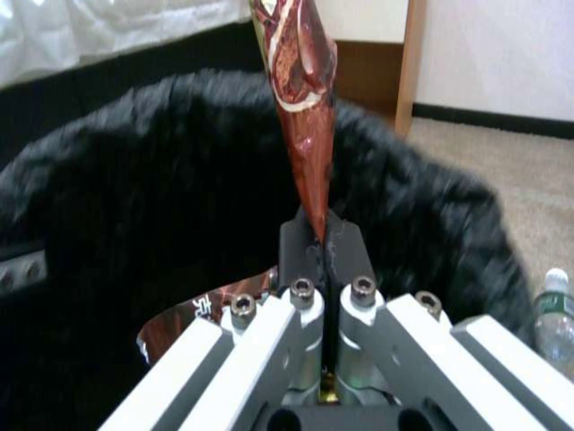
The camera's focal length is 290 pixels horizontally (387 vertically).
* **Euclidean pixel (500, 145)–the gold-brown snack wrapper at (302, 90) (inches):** 45.7
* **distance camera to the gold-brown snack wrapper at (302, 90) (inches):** 3.9
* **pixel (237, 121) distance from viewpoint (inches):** 7.1
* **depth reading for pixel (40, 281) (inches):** 6.0
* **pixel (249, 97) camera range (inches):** 7.0
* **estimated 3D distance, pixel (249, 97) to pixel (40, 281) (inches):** 5.4
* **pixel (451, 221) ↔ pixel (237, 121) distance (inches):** 5.1
